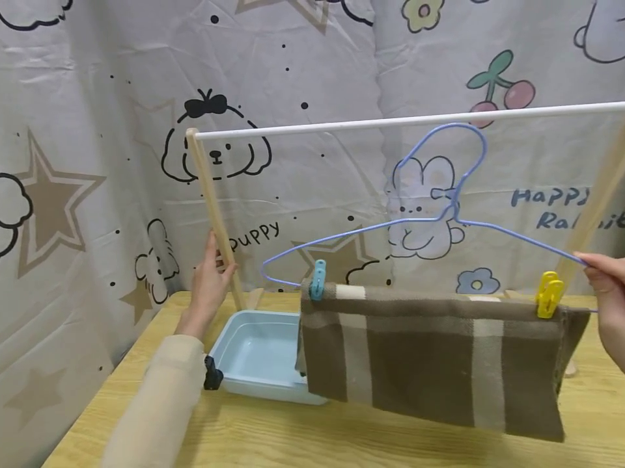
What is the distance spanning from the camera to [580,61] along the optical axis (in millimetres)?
543

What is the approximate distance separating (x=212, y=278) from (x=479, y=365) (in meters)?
0.41

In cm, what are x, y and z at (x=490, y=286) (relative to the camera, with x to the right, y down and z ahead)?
(40.2, 13.2, 74.7)

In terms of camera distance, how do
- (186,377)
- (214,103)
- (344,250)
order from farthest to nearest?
(344,250)
(214,103)
(186,377)

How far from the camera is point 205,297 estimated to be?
51.7 cm

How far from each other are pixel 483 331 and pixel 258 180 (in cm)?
49.9

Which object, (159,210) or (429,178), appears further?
(159,210)

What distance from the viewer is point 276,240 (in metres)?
0.74

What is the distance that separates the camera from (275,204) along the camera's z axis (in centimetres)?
69.1

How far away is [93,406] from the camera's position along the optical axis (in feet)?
1.77

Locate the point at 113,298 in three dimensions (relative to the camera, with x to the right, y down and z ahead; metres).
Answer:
(-0.400, 0.145, 0.622)

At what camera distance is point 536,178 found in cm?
63.7

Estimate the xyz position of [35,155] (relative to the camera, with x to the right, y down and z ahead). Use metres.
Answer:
(-0.422, -0.133, 0.465)

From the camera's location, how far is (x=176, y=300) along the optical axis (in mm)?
798

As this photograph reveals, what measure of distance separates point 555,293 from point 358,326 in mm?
203

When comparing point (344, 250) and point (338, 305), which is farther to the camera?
point (344, 250)

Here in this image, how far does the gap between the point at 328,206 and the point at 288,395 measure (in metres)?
0.40

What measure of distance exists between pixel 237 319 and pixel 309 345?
0.864 feet

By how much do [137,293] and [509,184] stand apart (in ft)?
2.66

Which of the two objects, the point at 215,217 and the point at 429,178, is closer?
the point at 215,217

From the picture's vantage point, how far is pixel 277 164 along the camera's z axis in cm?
65.2

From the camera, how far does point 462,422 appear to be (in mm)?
398

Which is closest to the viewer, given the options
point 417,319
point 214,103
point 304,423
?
point 417,319
